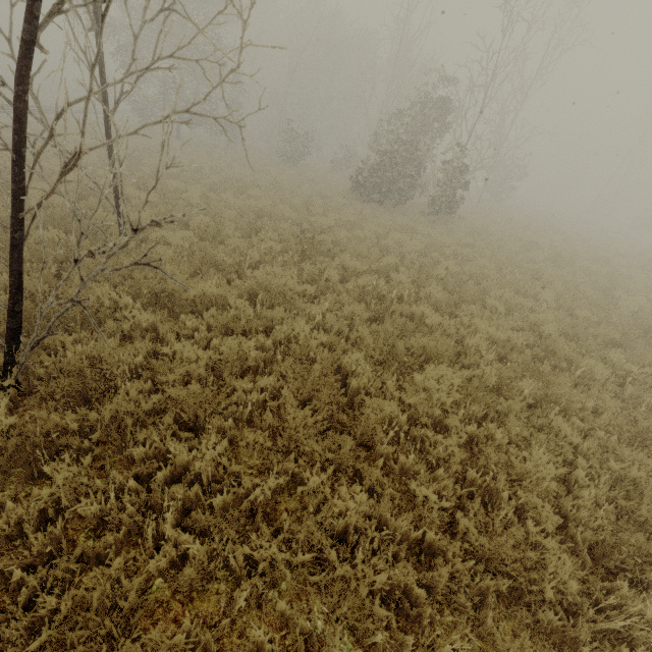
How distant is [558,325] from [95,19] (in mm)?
10819

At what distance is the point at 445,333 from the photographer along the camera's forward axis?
6641 millimetres

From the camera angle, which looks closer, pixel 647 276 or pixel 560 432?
pixel 560 432

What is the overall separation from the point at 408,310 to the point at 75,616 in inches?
258

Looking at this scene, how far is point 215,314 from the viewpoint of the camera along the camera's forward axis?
5691mm

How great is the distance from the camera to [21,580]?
7.72 feet

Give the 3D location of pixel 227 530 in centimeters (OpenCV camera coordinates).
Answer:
(-82, 170, 271)

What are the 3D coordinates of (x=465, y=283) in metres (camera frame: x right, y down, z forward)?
(4.41, -1.34, 10.34)

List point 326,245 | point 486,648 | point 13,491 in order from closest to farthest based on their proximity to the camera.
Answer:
point 486,648 → point 13,491 → point 326,245

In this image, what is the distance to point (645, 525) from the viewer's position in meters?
3.60

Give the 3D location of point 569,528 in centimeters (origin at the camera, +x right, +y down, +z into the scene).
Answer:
(266, 221, 355)

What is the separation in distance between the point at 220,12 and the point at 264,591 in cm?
609

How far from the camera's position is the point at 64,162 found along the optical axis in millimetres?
3424

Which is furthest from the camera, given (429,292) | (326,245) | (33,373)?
(326,245)

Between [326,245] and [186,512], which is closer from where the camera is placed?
[186,512]

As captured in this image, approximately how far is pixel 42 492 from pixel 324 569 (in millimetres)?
2464

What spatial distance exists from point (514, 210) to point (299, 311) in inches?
1238

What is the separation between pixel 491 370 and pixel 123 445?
5.17 metres

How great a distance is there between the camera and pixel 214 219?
31.6 feet

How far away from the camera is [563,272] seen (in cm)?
1220

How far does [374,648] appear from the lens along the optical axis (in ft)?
8.27

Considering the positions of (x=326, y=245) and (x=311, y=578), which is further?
(x=326, y=245)
